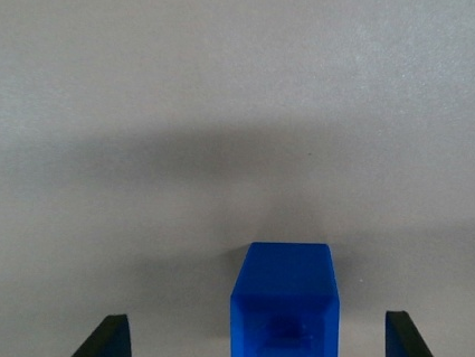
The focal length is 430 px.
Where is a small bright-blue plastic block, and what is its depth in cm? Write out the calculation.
Location: (285, 296)
Endpoints: (231, 318), (338, 321)
Size in the image = √((338 − 231)² + (321 − 318)²) = 107 px
Physical size ≈ 4.4 cm
Depth = focal length × physical size ÷ size in the image = 430 × 4.4 ÷ 107 = 17.7 cm
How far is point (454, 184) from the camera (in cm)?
23.6
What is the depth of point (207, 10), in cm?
22.7
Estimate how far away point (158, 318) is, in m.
0.253
